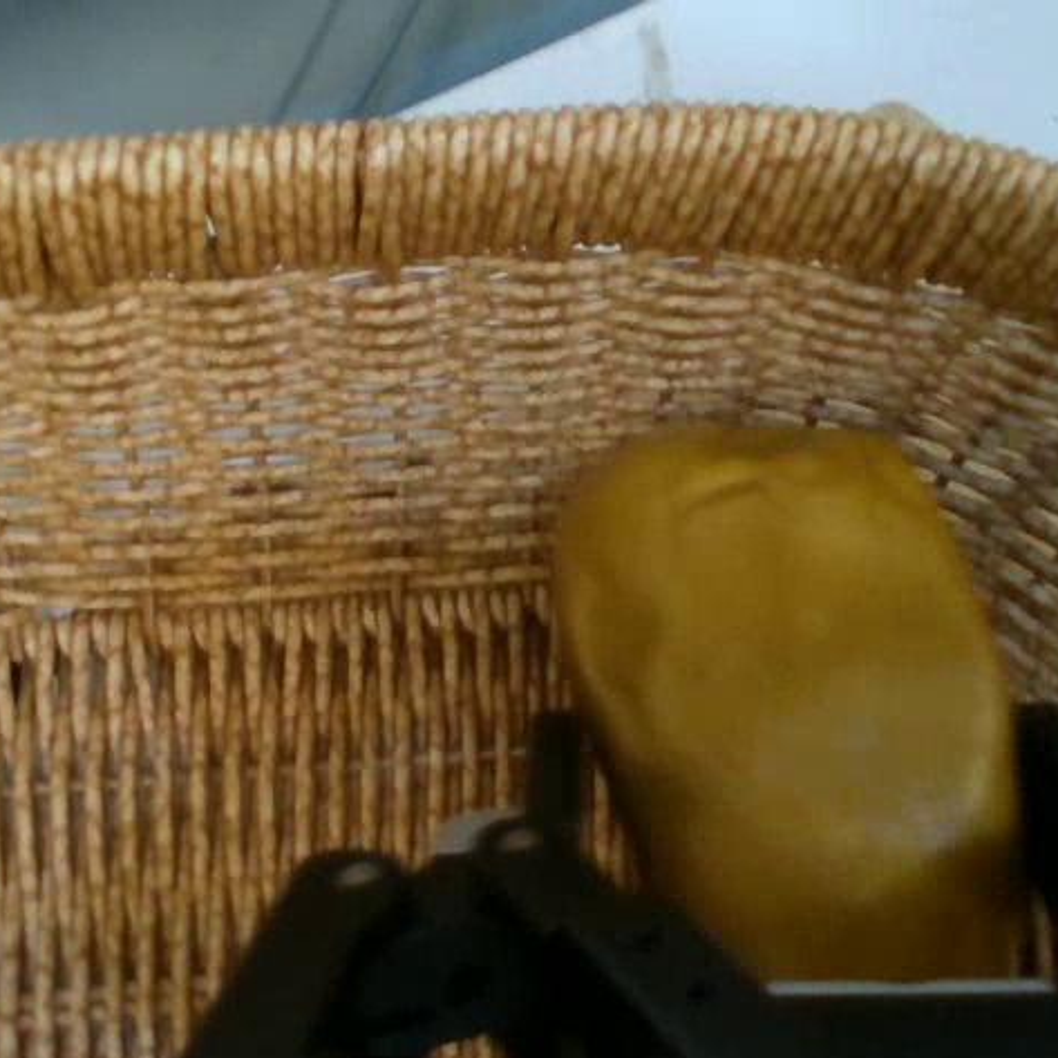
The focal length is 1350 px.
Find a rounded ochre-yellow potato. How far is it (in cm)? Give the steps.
Position in the image: (779, 647)
Endpoints: (591, 719), (1006, 690)
Apparent span = sqrt((1006 - 591)^2 + (719 - 690)^2) = 416 px
True span ≈ 5.5 cm
Distance = focal length * true span / apparent span = 1350 * 5.5 / 416 = 17.8 cm
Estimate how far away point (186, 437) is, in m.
0.207
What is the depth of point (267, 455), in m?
0.211
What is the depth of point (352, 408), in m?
0.207
